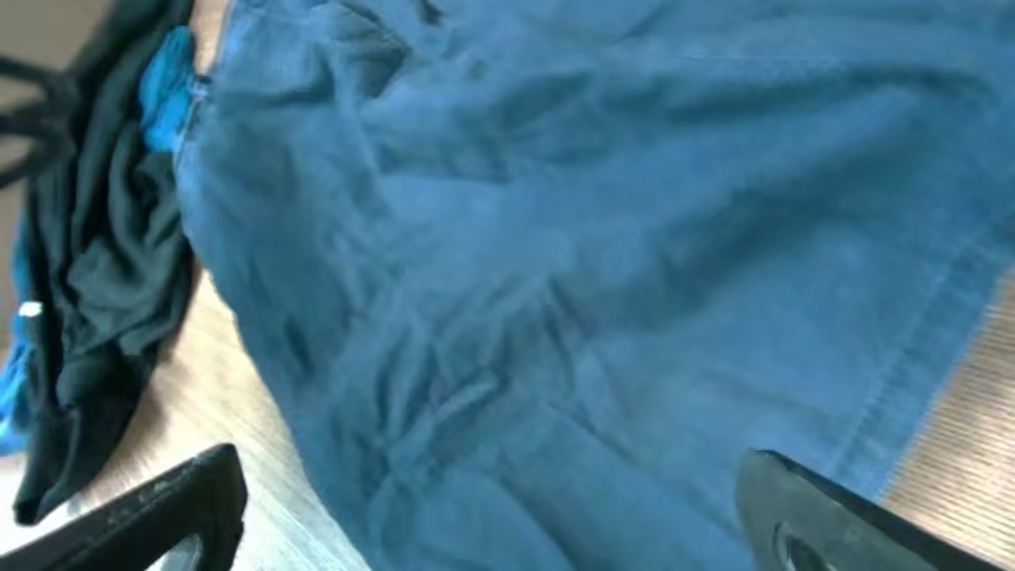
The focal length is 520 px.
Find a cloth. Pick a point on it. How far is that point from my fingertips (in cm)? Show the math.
Where the fingertips would meet: pixel (501, 472), depth ~ 9.5 cm
Cloth: pixel (600, 232), depth ~ 21.1 cm
Forward = object depth - fingertip depth = 21.1 - 9.5 = 11.6 cm
Right of the fingertips ~ 4.0 cm
Down from the fingertips ~ -5.6 cm
Straight-line distance = sqrt(forward**2 + right**2 + down**2) = sqrt(11.6**2 + 4.0**2 + (-5.6)**2) = 13.5 cm
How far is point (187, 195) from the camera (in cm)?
32.6
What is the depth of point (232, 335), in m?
0.38
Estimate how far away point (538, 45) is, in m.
0.24
